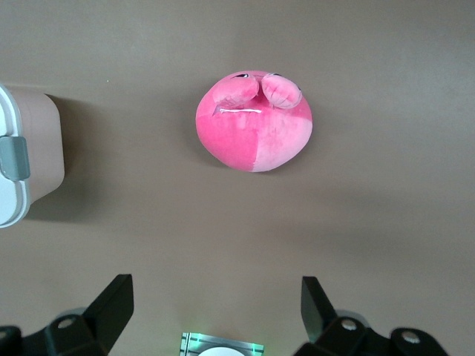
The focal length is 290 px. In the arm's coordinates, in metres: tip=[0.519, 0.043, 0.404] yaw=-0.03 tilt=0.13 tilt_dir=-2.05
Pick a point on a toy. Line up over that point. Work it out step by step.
Toy: pixel (254, 124)
Spot straight below the gripper: (241, 171)
Error right in the image ~ 0.022 m
Error up in the image ~ 0.078 m
Image right, in the arm's axes = (cos(yaw), sin(yaw)) = (cos(-0.03), sin(-0.03)) = (1.000, -0.030)
Image up, in the arm's axes = (-sin(yaw), cos(yaw)) = (0.030, 1.000)
Move = error right * image right + error up * image up = 0.022 * (1.000, -0.030) + 0.078 * (0.030, 1.000) = (0.024, 0.077) m
Target = tip + move = (0.519, 0.043) + (0.024, 0.077) = (0.543, 0.120) m
Distance to move = sqrt(0.024**2 + 0.077**2) = 0.081 m
Lined up to begin with (within 0.02 m)? 0.081 >= 0.02, so no
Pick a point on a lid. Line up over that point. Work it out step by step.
Lid: pixel (13, 152)
Spot straight below the gripper: (241, 171)
Error right in the image ~ -0.324 m
Error up in the image ~ 0.043 m
Image right, in the arm's axes = (cos(yaw), sin(yaw)) = (cos(-0.03), sin(-0.03)) = (1.000, -0.030)
Image up, in the arm's axes = (-sin(yaw), cos(yaw)) = (0.030, 1.000)
Move = error right * image right + error up * image up = -0.324 * (1.000, -0.030) + 0.043 * (0.030, 1.000) = (-0.323, 0.053) m
Target = tip + move = (0.519, 0.043) + (-0.323, 0.053) = (0.196, 0.096) m
Distance to move = sqrt((-0.323)**2 + 0.053**2) = 0.327 m
Lined up to begin with (within 0.02 m)? 0.327 >= 0.02, so no
